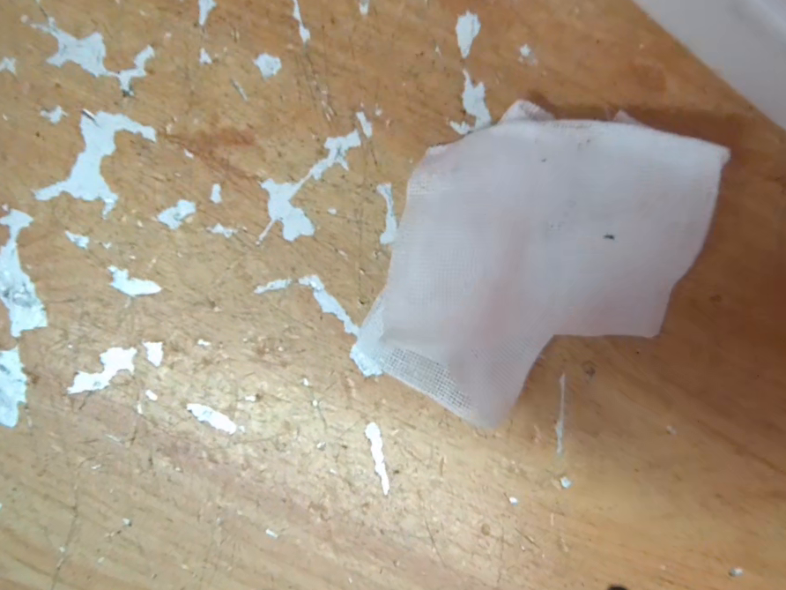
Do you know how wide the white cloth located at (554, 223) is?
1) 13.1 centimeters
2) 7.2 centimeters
2
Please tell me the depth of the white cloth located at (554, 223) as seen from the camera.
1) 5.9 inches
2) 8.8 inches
1
